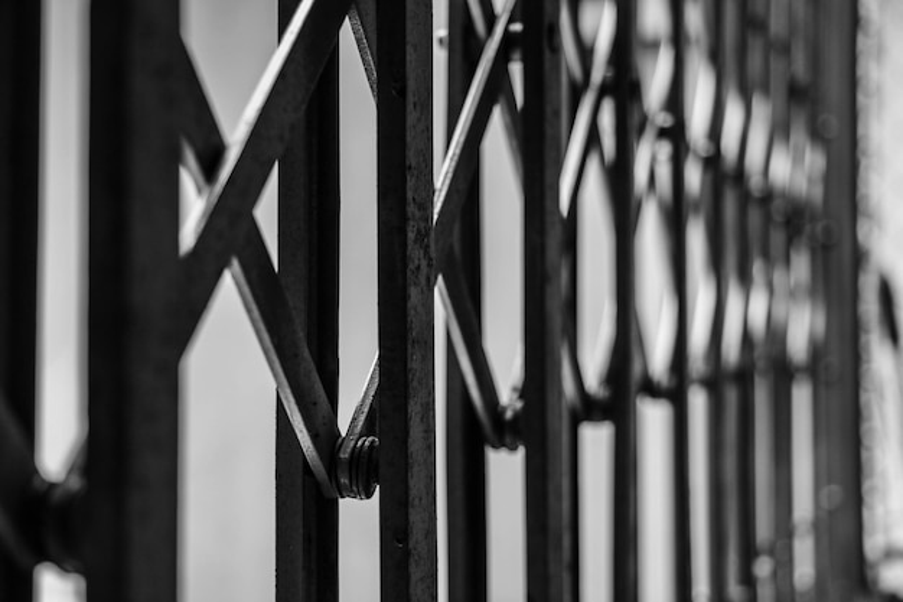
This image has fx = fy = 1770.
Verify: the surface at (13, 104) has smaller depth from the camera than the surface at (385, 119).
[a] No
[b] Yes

[b] Yes

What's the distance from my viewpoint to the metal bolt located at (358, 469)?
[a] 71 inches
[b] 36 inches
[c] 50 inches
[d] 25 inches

[d] 25 inches

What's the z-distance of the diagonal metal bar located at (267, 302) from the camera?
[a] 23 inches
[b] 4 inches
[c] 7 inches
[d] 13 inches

[a] 23 inches

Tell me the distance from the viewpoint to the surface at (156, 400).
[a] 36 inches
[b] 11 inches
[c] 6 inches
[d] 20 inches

[d] 20 inches

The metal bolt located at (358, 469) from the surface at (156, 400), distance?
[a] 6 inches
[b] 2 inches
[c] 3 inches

[a] 6 inches

